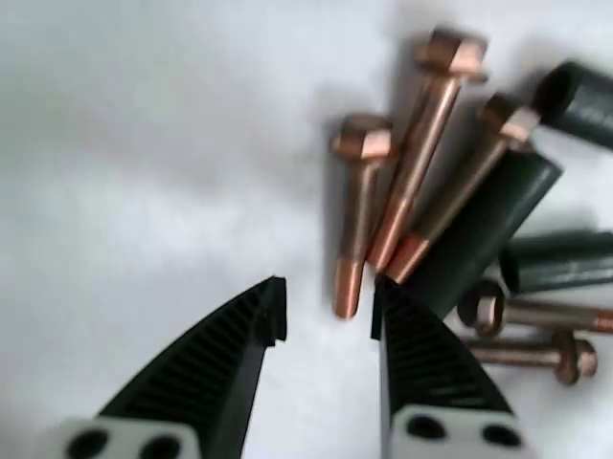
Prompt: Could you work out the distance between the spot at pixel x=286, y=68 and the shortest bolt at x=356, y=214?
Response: About 0.049 m

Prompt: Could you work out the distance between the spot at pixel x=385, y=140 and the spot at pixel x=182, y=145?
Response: About 0.064 m

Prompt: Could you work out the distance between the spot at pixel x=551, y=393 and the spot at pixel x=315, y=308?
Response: About 0.113 m

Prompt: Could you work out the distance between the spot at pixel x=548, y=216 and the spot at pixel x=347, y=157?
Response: About 0.074 m

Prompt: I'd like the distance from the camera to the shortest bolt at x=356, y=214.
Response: About 0.137 m

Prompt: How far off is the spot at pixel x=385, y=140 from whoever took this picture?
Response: About 0.122 m

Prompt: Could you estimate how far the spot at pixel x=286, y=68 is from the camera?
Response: About 0.125 m

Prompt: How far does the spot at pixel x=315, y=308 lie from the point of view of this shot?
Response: About 0.170 m

